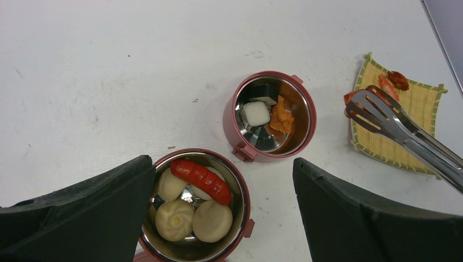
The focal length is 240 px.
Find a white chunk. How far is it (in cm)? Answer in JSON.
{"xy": [256, 113], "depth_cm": 40.2}
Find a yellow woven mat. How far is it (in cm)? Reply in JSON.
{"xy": [423, 106], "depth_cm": 52.9}
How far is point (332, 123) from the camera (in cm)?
47.4
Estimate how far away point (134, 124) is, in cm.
38.3
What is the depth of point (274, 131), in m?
0.427
